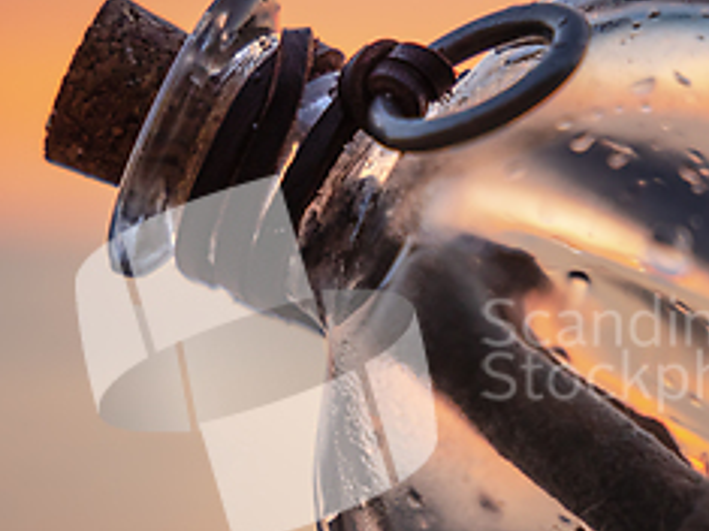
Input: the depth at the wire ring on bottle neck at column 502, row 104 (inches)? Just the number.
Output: 4.8
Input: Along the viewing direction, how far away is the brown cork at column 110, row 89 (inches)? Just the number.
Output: 5.6
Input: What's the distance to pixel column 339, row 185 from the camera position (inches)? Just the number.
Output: 5.4
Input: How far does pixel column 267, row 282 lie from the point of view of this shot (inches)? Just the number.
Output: 5.2
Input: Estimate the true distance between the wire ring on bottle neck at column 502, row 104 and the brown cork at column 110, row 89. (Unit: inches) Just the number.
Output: 1.8
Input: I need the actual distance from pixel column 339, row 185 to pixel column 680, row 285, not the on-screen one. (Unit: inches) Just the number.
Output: 1.4
